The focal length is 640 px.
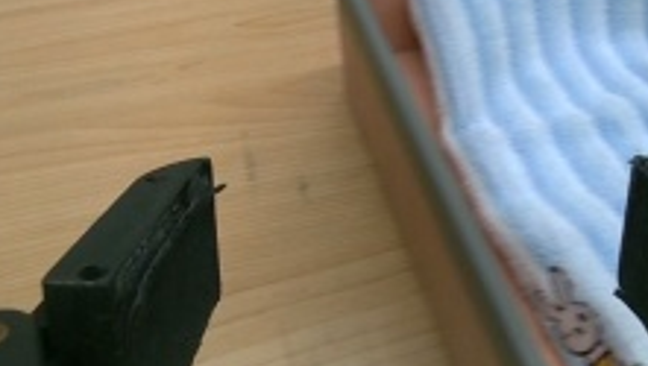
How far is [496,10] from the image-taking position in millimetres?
284

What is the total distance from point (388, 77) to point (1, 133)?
0.209 m

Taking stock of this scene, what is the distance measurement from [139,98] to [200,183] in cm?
24.2

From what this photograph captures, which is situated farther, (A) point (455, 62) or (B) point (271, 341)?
(A) point (455, 62)

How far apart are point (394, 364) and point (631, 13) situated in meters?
0.201

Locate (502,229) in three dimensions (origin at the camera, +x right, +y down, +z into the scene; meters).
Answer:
(0.067, 0.018, 0.237)

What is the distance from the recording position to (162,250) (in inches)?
3.14

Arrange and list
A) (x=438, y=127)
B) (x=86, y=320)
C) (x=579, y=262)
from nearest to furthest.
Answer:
(x=86, y=320) < (x=579, y=262) < (x=438, y=127)

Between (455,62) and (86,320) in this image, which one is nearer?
(86,320)

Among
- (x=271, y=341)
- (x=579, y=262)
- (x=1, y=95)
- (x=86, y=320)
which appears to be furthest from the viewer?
(x=1, y=95)

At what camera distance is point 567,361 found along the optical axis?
216 mm

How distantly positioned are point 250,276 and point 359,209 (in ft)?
0.178

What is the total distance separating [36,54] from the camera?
34.3 cm

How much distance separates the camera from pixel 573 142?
0.848ft

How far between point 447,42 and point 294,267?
0.389 feet

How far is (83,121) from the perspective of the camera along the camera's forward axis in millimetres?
313

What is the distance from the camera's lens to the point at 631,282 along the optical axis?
9.9cm

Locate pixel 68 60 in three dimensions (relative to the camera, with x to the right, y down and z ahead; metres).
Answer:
(-0.134, -0.065, 0.340)

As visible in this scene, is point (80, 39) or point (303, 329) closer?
point (303, 329)

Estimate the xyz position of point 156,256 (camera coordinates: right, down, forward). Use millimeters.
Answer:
(-20, 9, 78)

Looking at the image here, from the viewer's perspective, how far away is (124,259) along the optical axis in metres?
0.072

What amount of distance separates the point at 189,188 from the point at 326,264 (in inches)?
6.74

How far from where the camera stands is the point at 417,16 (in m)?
0.291
